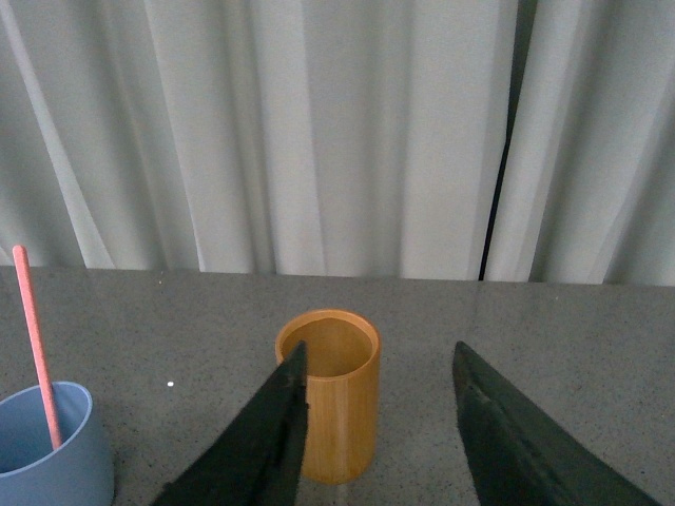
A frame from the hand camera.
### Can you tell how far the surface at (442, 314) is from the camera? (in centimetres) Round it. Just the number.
56

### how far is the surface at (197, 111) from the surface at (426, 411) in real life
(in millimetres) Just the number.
442

